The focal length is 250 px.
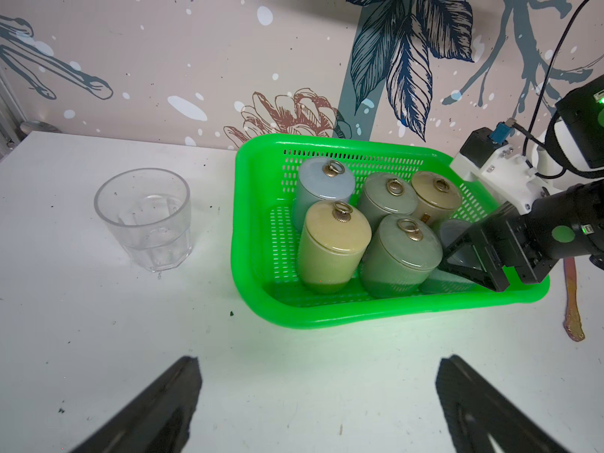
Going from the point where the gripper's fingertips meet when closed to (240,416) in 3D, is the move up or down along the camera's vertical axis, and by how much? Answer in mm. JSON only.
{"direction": "down", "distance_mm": 114}

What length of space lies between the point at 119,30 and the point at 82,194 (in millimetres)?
223

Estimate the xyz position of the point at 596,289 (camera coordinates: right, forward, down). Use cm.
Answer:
(52.7, 41.8, 10.5)

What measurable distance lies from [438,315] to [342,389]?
0.17 metres

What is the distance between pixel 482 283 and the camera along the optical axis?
0.25 metres

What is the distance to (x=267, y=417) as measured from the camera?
0.24 m

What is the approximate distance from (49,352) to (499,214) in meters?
0.44

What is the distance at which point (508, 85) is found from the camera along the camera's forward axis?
499mm

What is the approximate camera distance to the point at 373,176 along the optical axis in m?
0.34

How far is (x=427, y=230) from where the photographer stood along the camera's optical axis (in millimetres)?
285

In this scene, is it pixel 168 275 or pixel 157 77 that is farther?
pixel 157 77

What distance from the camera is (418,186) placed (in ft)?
1.14

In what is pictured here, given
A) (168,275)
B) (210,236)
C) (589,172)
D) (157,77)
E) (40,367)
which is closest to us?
(589,172)

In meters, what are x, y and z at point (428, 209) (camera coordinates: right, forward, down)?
(0.177, 0.343, -0.023)

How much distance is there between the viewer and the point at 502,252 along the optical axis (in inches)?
9.03

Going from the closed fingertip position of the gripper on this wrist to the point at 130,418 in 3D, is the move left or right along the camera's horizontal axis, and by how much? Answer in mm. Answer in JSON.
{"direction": "left", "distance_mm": 50}

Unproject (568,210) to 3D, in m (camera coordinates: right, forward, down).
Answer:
(0.217, 0.191, -0.012)

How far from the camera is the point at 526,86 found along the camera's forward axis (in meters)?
0.51

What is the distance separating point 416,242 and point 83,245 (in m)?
0.39

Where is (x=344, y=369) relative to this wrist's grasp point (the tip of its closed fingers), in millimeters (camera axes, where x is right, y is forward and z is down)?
(40, 182, 97)

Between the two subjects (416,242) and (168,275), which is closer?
(416,242)

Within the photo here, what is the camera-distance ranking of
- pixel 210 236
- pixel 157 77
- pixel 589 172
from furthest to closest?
pixel 157 77 → pixel 210 236 → pixel 589 172

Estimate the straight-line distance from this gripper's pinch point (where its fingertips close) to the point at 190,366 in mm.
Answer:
46

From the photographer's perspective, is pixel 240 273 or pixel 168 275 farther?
pixel 168 275

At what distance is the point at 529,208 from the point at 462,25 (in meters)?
0.37

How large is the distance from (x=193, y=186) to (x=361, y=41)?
354mm

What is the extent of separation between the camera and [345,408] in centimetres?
25.6
